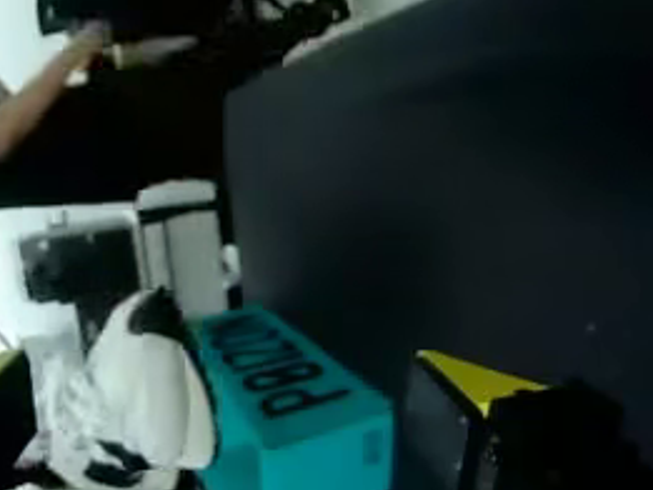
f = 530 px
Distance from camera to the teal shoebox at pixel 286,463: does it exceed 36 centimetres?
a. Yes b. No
a
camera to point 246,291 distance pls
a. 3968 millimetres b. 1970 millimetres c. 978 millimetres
c
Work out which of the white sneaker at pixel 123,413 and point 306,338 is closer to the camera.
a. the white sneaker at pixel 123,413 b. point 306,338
a
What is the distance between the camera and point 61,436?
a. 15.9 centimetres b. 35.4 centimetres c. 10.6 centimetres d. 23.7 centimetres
b
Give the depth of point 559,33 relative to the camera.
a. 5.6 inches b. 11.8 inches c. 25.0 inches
b
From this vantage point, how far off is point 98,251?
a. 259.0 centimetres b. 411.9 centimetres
a
